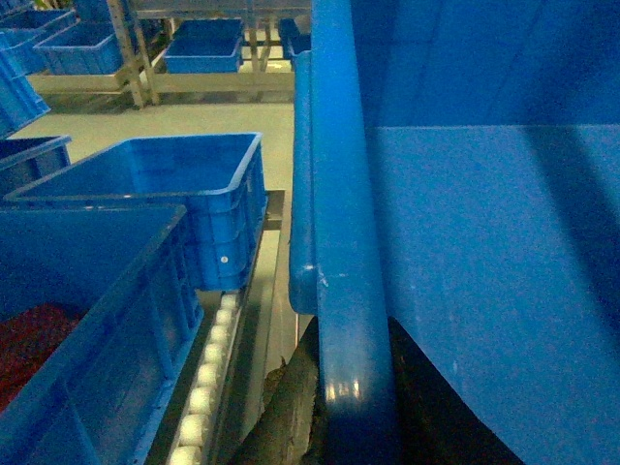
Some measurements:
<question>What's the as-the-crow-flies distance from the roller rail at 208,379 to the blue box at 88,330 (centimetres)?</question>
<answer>21 cm</answer>
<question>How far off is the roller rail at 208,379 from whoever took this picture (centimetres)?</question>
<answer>47 cm</answer>
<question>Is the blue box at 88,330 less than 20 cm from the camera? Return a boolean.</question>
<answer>False</answer>
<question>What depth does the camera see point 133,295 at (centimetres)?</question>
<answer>36 cm</answer>
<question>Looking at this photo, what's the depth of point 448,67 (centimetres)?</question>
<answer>26 cm</answer>
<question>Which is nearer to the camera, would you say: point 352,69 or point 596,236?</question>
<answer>Point 352,69</answer>
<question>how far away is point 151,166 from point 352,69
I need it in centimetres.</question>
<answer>88 cm</answer>
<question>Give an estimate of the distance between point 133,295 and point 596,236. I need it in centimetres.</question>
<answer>38 cm</answer>
